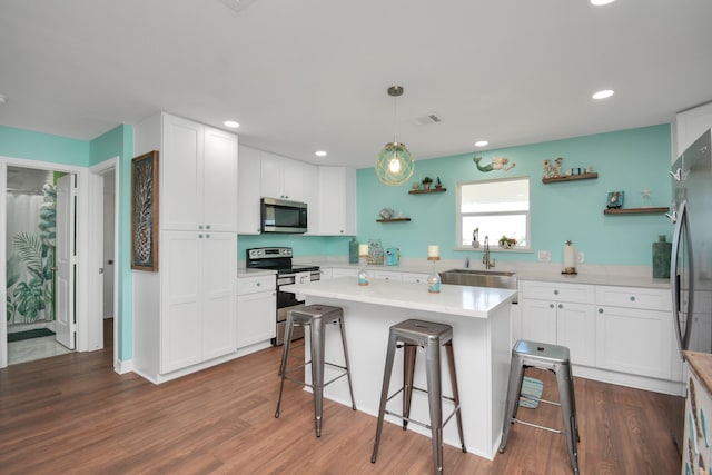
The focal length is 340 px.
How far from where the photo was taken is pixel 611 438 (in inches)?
85.9

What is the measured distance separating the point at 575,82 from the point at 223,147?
3.10m

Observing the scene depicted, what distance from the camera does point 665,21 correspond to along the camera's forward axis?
68.3 inches

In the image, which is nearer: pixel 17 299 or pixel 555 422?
pixel 555 422

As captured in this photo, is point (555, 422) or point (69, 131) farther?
point (69, 131)

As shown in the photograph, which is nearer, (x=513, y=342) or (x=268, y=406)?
(x=268, y=406)

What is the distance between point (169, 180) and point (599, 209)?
4.25 m

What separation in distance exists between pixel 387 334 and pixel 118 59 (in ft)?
8.19

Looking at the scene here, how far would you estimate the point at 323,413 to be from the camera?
99.0 inches

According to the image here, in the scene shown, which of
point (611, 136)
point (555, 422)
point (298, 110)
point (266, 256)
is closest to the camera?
point (555, 422)

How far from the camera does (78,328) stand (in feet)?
12.6

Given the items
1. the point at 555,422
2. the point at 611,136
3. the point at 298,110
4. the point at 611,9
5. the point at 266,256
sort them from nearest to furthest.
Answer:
the point at 611,9 → the point at 555,422 → the point at 298,110 → the point at 611,136 → the point at 266,256

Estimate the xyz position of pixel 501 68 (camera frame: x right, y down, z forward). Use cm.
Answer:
(95, -110, 221)

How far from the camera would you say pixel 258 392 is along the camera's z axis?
2857 millimetres

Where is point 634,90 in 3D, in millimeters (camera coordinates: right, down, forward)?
(2072, -1092, 2520)

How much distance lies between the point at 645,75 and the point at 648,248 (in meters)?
1.82

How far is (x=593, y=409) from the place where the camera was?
8.43 feet

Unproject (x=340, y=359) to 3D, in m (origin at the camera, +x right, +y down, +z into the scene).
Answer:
(-0.12, 0.97, 2.69)

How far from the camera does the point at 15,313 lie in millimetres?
4621

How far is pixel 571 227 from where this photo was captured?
3697 millimetres

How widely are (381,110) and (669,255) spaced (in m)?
2.92

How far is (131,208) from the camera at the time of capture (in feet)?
10.7

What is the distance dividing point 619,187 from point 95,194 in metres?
5.64
